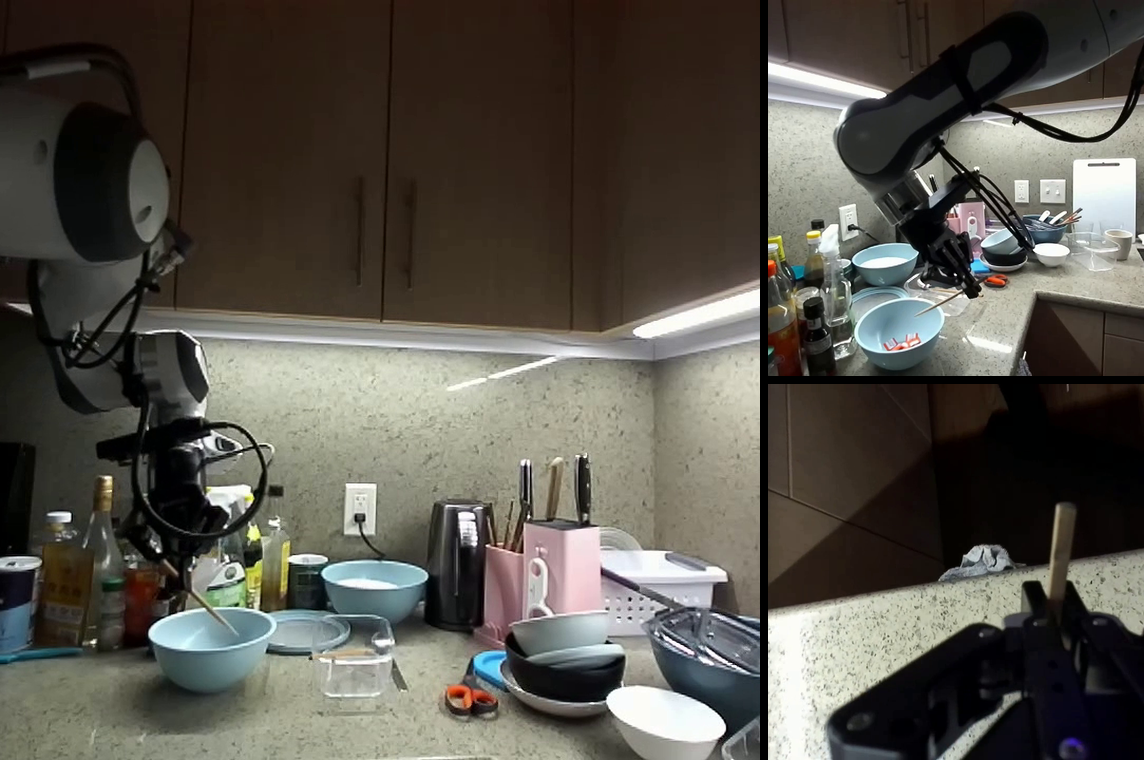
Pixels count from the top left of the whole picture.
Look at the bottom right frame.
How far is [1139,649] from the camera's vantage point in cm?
10.2

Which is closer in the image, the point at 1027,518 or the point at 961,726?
the point at 961,726

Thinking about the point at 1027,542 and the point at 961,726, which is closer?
the point at 961,726

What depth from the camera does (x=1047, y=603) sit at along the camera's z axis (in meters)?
0.148

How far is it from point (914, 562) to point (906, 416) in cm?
43.6

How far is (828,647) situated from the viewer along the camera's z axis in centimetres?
42.1

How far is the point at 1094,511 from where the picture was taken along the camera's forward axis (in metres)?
1.161

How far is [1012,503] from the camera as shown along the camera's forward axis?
1246 millimetres

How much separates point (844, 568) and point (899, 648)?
1.197 feet

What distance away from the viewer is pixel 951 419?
4.466 ft

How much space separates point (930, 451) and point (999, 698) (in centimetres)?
122.1

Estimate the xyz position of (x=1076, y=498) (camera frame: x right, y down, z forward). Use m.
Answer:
(0.381, -0.233, 1.184)

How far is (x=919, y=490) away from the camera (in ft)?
3.677

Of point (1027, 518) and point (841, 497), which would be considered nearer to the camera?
point (841, 497)

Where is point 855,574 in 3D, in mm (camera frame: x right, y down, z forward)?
(-190, 5, 744)

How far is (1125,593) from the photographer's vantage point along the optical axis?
32.6 cm

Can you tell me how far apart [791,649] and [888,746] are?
0.392 m
